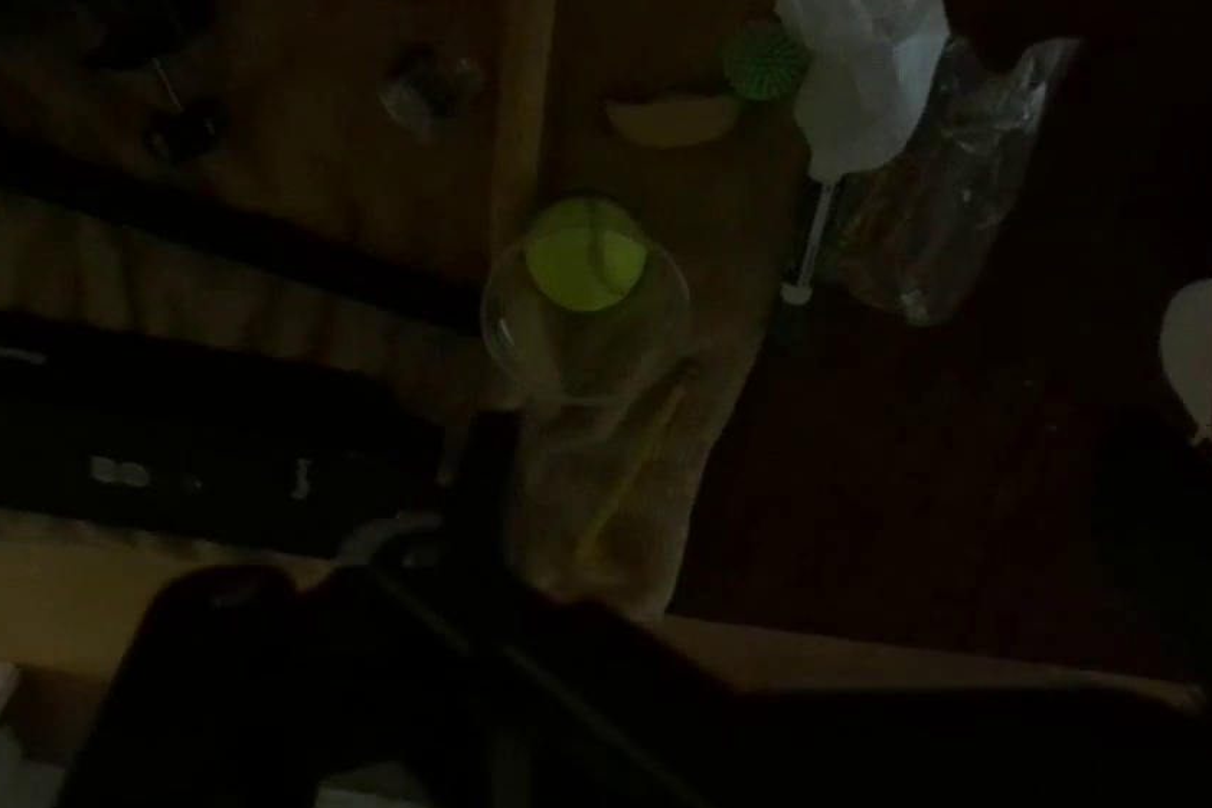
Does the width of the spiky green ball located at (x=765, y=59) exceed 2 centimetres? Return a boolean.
true

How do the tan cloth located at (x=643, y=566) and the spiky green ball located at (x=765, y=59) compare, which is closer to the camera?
the spiky green ball

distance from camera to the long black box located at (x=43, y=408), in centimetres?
about 54.3 centimetres

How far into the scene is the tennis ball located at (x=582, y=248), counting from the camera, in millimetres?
about 514 millimetres

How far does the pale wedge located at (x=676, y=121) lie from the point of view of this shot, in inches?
about 20.8 inches

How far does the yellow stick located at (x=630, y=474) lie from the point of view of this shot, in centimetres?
about 65.1 centimetres

